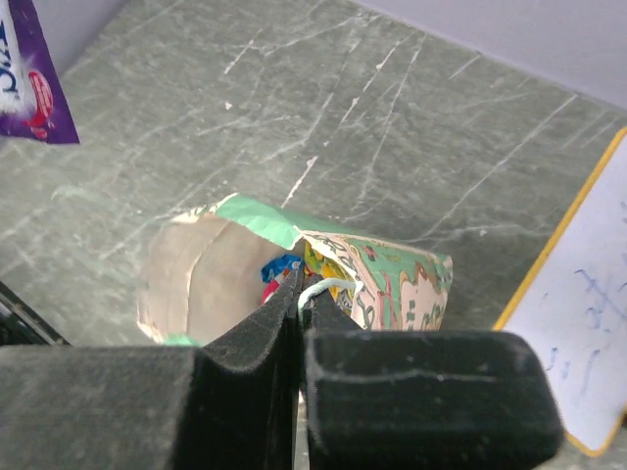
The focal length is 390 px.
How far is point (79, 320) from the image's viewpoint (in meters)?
0.564

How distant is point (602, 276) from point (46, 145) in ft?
2.741

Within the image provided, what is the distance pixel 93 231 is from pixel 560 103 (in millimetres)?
732

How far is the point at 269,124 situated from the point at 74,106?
36.7 centimetres

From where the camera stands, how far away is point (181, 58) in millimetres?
672

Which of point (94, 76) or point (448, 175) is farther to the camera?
point (94, 76)

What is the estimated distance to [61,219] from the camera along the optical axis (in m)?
0.616

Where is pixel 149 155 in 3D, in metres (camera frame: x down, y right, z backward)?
(-0.126, -0.280, -0.625)

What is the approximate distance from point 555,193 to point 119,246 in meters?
0.638

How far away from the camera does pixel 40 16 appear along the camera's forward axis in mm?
651

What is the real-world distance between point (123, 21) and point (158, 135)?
0.272m

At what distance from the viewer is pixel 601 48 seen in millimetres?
482

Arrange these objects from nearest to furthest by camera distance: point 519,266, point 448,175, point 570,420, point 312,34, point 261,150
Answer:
1. point 570,420
2. point 519,266
3. point 448,175
4. point 261,150
5. point 312,34

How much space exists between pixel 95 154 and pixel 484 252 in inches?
24.84

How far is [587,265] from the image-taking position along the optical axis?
384 millimetres

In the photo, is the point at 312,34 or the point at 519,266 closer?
the point at 519,266

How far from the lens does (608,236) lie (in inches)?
15.40

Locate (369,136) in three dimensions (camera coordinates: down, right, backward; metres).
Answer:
(-0.144, 0.074, -0.580)

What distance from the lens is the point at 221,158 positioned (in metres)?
0.605

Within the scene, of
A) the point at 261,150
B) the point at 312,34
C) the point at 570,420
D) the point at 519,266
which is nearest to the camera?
the point at 570,420

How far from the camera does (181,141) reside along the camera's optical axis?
2.047ft

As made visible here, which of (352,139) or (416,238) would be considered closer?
(416,238)

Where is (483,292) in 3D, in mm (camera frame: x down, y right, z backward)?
(78, 211, -497)
